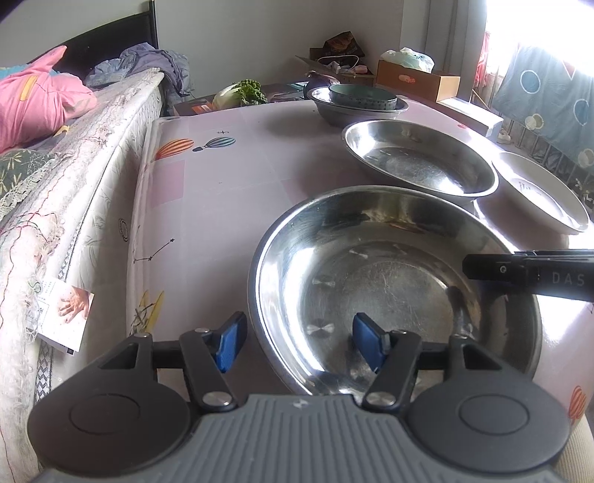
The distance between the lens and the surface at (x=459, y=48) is 41.5 in.
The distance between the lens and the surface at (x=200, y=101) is 28.3 in.
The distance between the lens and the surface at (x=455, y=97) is 41.8 in.
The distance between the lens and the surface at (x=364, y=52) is 56.8 in.
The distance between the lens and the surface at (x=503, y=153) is 12.5 in.
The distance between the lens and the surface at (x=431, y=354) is 3.4 in.
